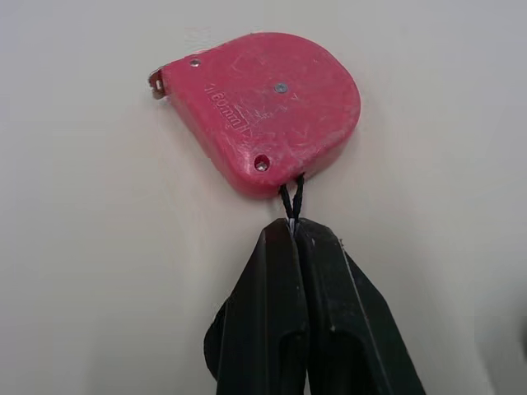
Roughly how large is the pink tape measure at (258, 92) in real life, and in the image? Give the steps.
Actual span ≈ 5.5 cm
Edges: (219, 46), (322, 167)
Apparent span = √((322 - 219)² + (167 - 46)²) = 159 px
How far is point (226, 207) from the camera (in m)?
0.104
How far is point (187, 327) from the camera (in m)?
0.092
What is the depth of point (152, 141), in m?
0.115
